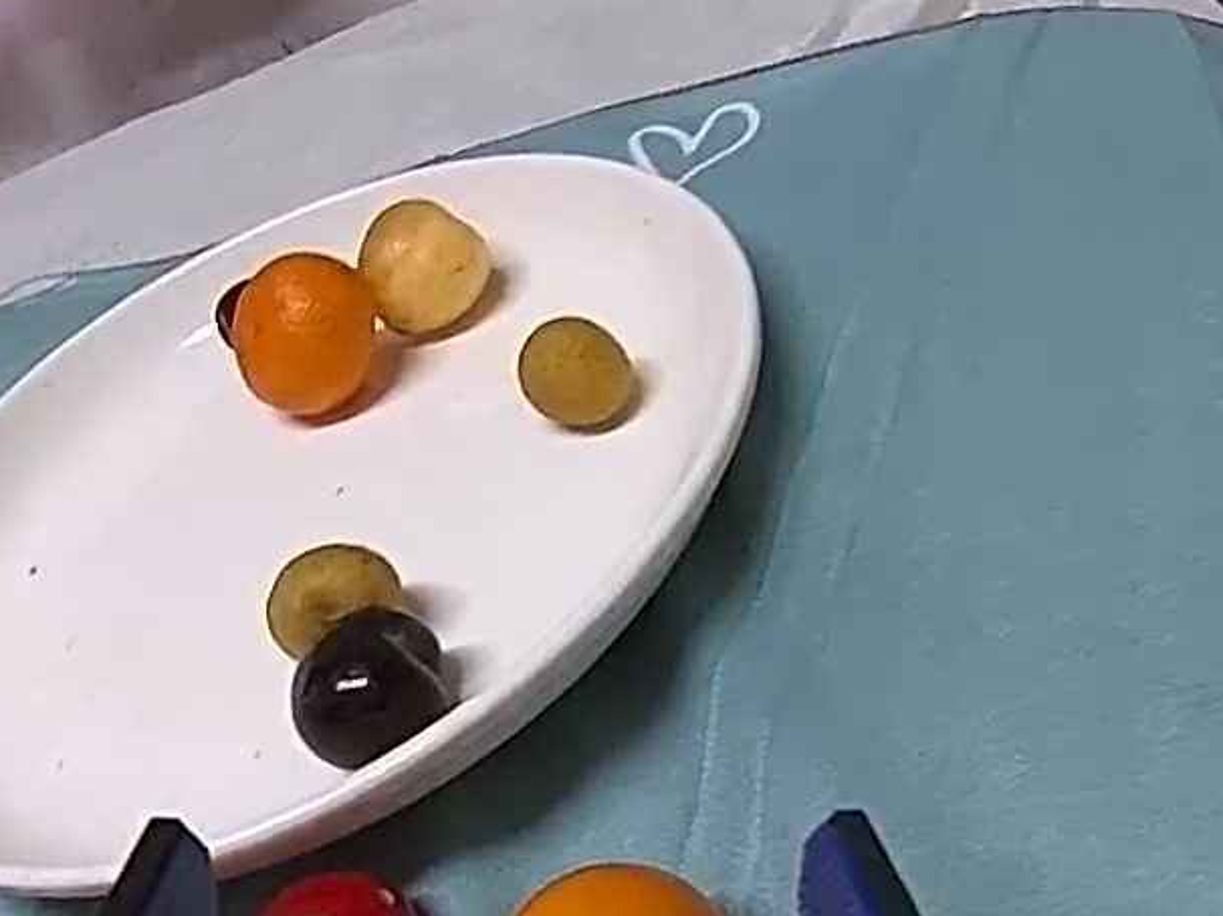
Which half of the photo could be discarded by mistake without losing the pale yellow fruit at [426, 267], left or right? right
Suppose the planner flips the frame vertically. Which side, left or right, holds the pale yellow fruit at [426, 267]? left
